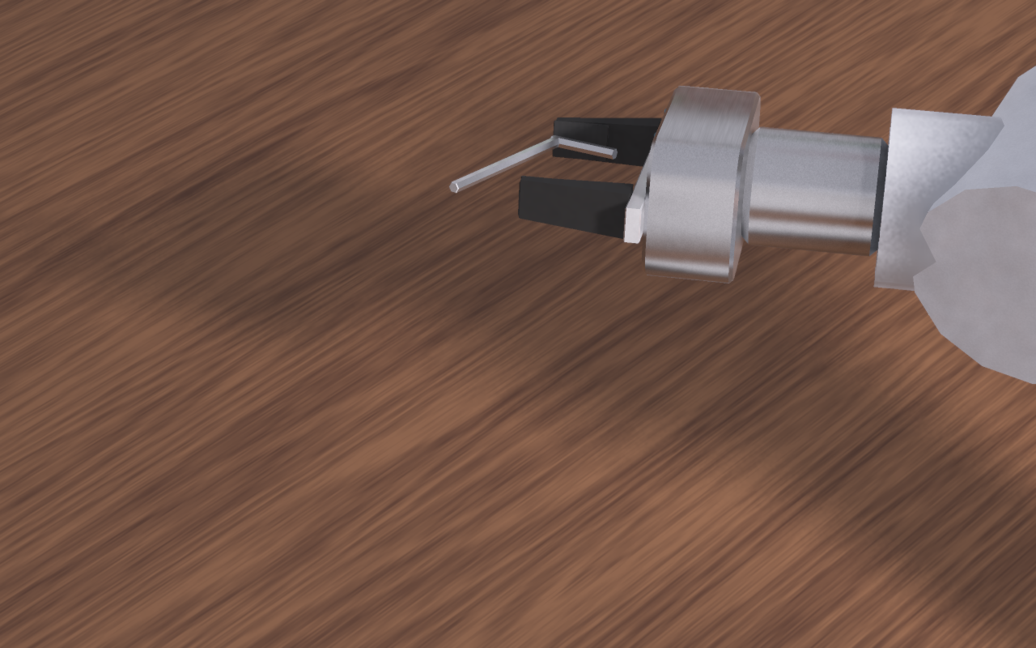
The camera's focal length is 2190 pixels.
1. What's the z-distance of the hex key at (x=529, y=155) from the camera? Give it in cm. Return JSON.
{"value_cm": 87.8}
2. Can you tell how far the point at (x=496, y=462) is from the camera? Give it in cm. Return JSON.
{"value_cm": 105.3}
3. Need the farther of the point at (x=303, y=570) and the point at (x=183, y=265) from the camera. Return JSON.
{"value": "point at (x=183, y=265)"}
4. How far away does the point at (x=321, y=633) sit from the point where this was shot? Give it in cm. Return JSON.
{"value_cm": 97.5}
